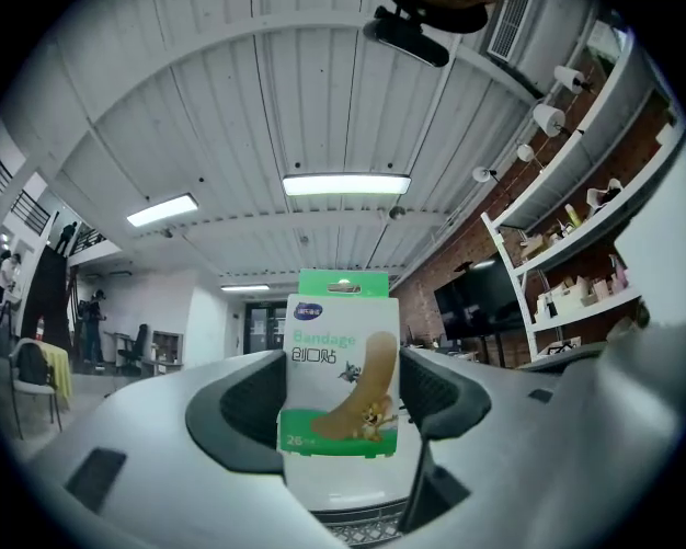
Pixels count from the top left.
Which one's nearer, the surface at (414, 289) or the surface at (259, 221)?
The surface at (259, 221)
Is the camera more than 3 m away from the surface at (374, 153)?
No
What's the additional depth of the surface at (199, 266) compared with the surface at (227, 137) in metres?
Approximately 1.98 m
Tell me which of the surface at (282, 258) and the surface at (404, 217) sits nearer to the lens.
The surface at (404, 217)
